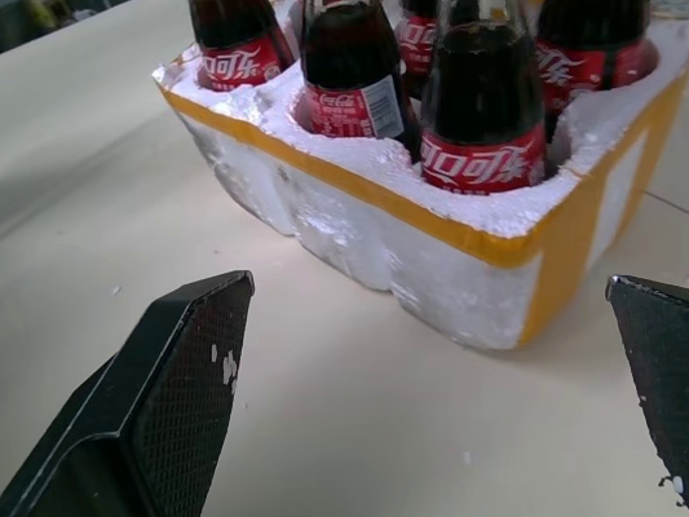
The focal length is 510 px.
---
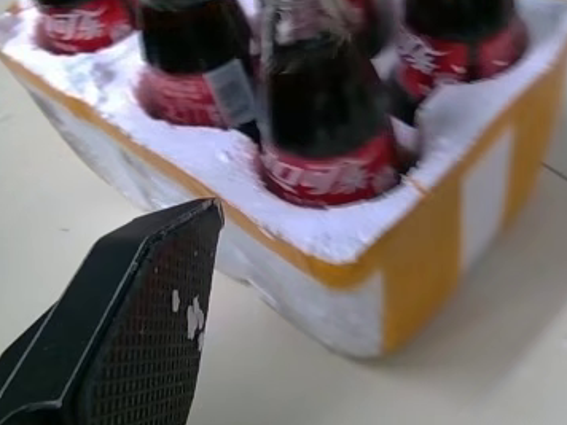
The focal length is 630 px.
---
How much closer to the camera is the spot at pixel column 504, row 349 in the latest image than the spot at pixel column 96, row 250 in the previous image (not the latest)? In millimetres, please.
95 millimeters.
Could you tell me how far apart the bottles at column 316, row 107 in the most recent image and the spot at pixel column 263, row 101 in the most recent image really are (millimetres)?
20 millimeters.
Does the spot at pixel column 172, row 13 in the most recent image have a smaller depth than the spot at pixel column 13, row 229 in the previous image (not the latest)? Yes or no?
Yes.
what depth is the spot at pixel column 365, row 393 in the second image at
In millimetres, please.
282 millimeters.
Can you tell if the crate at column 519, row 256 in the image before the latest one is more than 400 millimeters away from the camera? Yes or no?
No.
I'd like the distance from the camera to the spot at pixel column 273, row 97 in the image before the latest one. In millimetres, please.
273 millimeters.
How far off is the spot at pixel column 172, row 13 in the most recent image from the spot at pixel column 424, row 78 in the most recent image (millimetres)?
104 millimeters.
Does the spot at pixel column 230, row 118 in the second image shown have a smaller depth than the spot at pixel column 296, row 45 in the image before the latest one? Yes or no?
Yes.
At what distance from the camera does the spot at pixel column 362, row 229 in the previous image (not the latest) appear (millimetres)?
243 millimeters.
